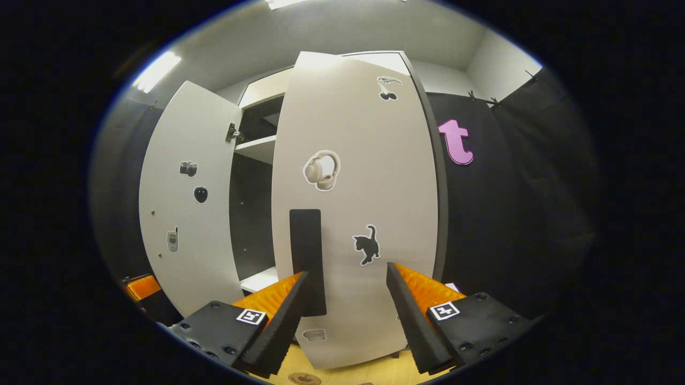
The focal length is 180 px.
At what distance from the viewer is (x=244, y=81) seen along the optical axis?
1.56 meters

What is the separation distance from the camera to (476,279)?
599 mm

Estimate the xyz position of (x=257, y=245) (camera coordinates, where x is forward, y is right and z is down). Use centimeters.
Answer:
(50.5, -29.0, 18.8)

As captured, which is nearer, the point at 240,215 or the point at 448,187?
the point at 240,215

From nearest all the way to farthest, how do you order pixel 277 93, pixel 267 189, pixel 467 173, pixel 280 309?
pixel 280 309 → pixel 277 93 → pixel 267 189 → pixel 467 173

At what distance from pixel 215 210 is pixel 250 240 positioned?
183 millimetres

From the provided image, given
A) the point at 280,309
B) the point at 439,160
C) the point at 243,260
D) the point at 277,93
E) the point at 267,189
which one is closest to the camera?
the point at 280,309

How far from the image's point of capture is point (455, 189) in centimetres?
67.8

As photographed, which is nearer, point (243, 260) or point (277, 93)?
point (277, 93)

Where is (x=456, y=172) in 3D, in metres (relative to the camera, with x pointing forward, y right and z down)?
(0.680, 0.538, -0.128)

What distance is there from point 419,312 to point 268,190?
617 millimetres

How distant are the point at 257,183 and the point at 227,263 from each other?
304 millimetres

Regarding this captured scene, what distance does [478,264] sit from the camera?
1.988 feet

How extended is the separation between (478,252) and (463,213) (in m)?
0.26

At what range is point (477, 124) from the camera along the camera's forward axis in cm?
65.0

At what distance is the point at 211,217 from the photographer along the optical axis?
31.9cm

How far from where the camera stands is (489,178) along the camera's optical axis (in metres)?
0.62

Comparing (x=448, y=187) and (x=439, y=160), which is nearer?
(x=439, y=160)

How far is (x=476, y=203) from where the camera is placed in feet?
2.10

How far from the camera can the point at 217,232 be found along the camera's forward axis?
0.33 m

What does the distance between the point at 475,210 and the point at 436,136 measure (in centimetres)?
64.1

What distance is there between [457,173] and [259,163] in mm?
843

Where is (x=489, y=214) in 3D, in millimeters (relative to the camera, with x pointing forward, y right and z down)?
(613, 723, 101)
